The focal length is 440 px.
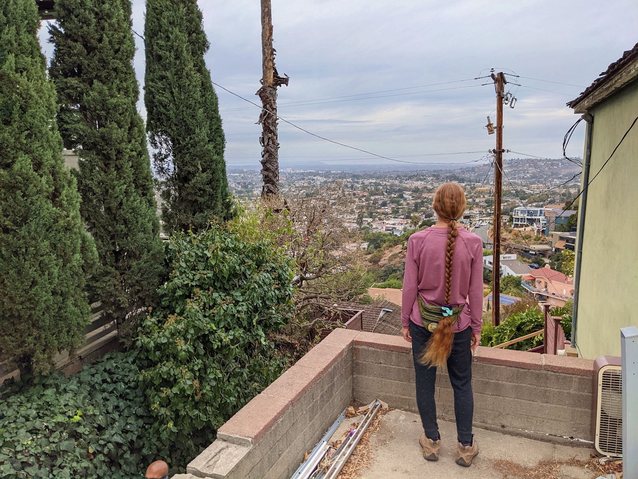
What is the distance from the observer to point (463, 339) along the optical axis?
2.84m

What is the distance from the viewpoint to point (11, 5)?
11.9 feet

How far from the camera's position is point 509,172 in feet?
60.9

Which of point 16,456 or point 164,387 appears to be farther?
point 164,387

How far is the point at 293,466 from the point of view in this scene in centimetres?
288

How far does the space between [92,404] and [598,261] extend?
246 inches

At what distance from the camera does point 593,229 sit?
20.2 feet

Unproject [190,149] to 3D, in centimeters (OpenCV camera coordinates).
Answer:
(-195, -135, 659)

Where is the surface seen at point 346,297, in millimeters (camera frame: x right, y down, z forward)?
(536, 1145, 8586)

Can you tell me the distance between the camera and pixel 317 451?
9.97ft

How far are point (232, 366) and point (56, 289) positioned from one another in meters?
1.90

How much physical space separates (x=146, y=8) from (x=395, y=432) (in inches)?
256

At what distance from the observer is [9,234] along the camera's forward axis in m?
3.63

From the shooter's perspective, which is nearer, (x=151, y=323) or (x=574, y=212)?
(x=151, y=323)

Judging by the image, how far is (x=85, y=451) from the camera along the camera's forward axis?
142 inches

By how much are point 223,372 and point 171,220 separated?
123 inches

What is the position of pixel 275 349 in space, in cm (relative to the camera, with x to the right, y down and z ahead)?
(-64, 162, 644)

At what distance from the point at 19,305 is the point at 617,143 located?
6407 millimetres

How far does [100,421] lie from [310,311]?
4.67 metres

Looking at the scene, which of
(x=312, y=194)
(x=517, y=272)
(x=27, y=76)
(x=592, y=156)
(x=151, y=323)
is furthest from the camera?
(x=517, y=272)

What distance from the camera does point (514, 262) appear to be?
1812 inches

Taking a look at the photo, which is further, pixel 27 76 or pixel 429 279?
pixel 27 76

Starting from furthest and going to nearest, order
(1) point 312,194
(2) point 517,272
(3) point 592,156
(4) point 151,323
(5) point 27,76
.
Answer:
(2) point 517,272, (1) point 312,194, (3) point 592,156, (4) point 151,323, (5) point 27,76
